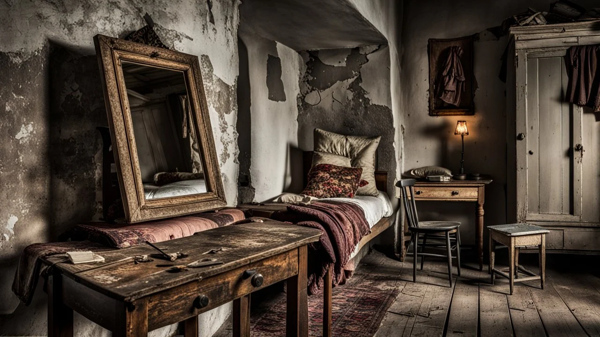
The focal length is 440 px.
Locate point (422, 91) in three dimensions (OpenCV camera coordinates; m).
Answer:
(1.47, -0.93, 5.32)

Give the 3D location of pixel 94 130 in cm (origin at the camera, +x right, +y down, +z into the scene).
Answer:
(-100, -19, 216)

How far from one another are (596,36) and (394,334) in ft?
11.5

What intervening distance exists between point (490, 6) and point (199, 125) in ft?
13.1

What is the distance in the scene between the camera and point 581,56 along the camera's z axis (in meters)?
4.18

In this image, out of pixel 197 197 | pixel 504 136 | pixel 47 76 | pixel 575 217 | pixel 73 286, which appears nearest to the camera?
pixel 73 286

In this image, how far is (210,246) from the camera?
184 cm

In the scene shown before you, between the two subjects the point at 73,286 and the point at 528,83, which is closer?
the point at 73,286

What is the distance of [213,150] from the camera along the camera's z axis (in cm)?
270

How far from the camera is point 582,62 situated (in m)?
4.17

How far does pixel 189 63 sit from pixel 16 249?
1.31m

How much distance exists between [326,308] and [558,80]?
3337 mm

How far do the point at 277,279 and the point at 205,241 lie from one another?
358 millimetres

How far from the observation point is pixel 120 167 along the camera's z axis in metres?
2.05

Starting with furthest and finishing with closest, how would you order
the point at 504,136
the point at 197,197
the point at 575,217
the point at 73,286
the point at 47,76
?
the point at 504,136, the point at 575,217, the point at 197,197, the point at 47,76, the point at 73,286

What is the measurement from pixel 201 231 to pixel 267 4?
2101mm

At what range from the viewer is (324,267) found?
2768 millimetres

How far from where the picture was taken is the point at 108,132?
217 centimetres

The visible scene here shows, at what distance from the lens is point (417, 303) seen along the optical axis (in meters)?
3.37

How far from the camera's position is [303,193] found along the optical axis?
4.23 meters

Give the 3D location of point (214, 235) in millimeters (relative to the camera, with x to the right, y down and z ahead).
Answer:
(-402, 316, 2088)

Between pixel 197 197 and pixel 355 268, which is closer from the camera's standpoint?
pixel 197 197
